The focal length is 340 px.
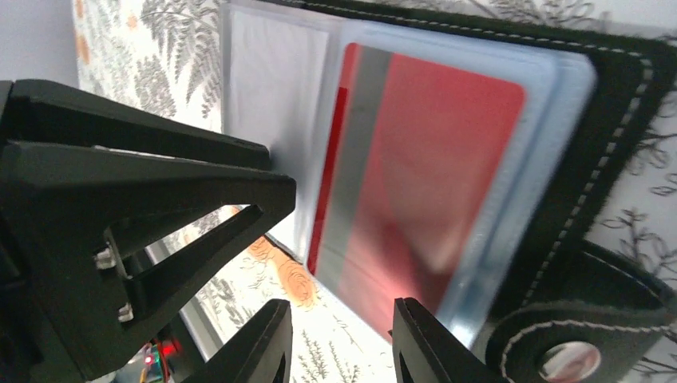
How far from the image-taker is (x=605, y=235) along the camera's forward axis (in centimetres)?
7.6

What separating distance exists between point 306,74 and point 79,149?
0.237 ft

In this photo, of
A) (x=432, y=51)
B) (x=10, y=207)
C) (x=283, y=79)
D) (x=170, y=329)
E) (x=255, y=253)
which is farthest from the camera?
(x=170, y=329)

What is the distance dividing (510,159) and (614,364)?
0.05 m

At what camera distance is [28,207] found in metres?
0.07

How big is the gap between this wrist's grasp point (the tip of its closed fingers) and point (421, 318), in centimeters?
2.6

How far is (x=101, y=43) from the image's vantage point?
0.996ft

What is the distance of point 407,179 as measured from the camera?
9.6 centimetres

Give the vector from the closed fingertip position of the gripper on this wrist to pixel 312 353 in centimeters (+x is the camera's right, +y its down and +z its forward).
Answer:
(-1.6, 4.5, 7.4)

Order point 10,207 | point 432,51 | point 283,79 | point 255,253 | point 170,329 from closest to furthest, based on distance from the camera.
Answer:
1. point 10,207
2. point 432,51
3. point 283,79
4. point 255,253
5. point 170,329

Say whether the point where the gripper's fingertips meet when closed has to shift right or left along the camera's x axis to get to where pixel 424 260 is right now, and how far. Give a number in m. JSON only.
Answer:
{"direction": "right", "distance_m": 0.022}

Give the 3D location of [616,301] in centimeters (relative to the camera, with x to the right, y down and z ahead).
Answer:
(6.1, 2.4, 7.5)

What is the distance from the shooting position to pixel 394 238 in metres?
0.10

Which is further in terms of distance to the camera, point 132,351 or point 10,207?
point 132,351

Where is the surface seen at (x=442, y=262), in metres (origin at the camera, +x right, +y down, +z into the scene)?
(0.028, 0.018, 0.093)

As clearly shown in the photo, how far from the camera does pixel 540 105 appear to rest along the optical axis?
0.232 feet

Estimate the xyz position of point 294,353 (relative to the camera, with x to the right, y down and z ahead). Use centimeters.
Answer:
(-2.4, 8.4, 18.2)

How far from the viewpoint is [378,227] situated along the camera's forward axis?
107 millimetres

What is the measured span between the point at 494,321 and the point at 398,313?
0.091ft

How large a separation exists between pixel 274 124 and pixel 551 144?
0.333 ft

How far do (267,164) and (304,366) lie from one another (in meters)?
0.11

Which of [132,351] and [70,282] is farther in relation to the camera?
[132,351]

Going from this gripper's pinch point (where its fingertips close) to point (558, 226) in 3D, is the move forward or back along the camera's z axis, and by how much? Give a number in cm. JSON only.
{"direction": "back", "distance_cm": 1.8}

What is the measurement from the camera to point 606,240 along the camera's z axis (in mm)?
77

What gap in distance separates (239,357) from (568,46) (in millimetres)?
91

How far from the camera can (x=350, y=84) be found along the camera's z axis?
10.5 cm

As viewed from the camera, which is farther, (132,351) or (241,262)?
(241,262)
